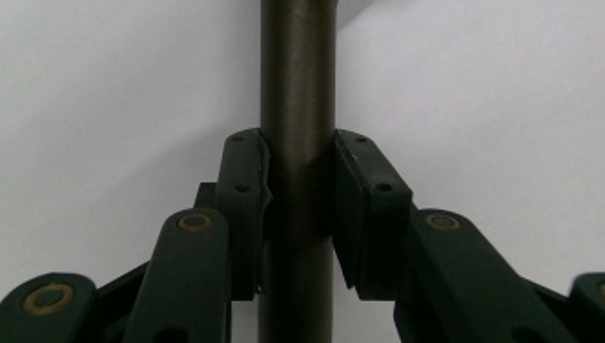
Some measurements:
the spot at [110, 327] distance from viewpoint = 6.2cm.
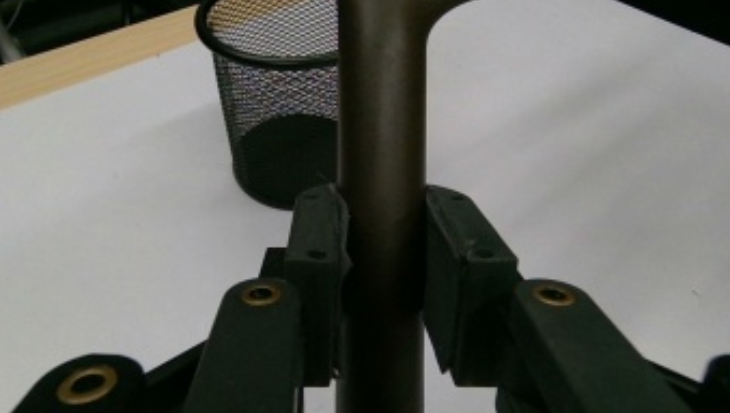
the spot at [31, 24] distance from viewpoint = 155.9cm.
